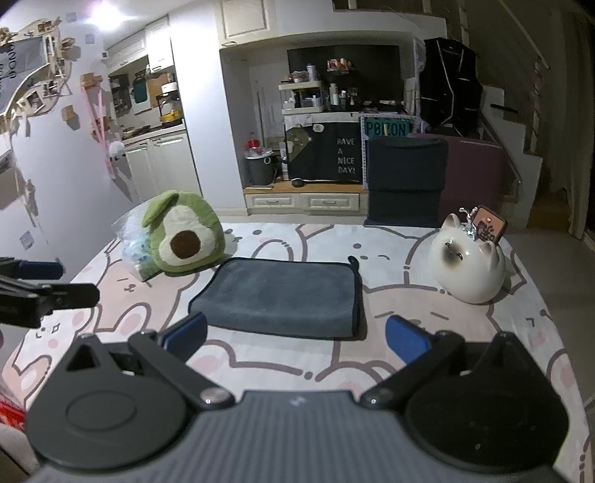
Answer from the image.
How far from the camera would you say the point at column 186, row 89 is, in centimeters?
187.2 cm
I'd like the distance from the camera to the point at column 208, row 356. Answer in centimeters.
41.3 cm
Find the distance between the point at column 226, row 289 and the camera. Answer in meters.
0.529 m
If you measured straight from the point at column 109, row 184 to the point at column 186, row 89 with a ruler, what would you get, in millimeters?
1325 mm
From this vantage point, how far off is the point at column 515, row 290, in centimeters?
43.3 cm
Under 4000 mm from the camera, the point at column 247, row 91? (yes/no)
yes
